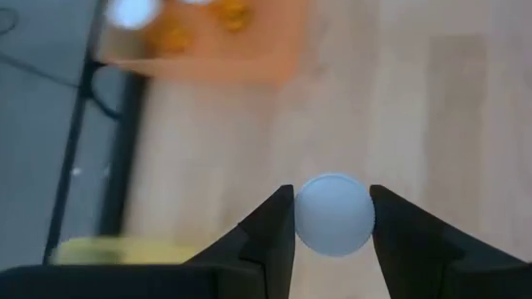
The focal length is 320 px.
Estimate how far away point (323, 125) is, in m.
0.295
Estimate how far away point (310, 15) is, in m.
0.316
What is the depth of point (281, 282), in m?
0.078
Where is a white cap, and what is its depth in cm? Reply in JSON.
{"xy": [134, 3], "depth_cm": 28.5}
